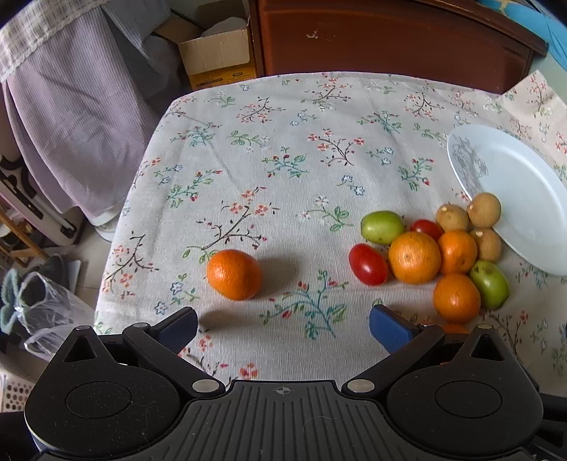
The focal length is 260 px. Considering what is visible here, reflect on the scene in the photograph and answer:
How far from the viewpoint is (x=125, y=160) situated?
17.03 inches

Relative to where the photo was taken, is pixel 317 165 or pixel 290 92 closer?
pixel 317 165

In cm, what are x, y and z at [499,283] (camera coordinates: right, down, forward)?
(14.3, 2.5, 13.2)

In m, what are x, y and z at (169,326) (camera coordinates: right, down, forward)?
(-0.052, 0.037, 0.108)

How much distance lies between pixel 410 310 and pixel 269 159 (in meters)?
0.172

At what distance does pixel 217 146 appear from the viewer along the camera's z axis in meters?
0.249

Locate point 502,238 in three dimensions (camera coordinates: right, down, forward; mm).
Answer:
(173, -5, 158)

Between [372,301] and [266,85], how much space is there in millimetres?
295

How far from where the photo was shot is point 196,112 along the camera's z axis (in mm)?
286

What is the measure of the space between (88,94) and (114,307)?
0.391m

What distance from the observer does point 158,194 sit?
21.8cm

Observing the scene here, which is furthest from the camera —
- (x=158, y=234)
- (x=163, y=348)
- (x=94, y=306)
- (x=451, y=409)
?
(x=94, y=306)

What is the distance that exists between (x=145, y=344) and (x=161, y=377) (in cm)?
2.4

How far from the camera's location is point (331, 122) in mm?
258

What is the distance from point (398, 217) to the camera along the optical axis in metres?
0.169

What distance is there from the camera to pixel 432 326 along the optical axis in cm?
9.0

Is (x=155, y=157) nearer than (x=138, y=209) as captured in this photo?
No

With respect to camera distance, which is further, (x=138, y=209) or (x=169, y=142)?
(x=169, y=142)

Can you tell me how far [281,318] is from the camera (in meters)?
0.157

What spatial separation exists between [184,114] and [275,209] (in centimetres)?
19.9

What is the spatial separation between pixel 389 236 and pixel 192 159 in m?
0.194

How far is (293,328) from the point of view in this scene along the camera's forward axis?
0.153m

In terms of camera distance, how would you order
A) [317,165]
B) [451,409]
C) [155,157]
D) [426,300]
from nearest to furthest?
1. [451,409]
2. [426,300]
3. [317,165]
4. [155,157]
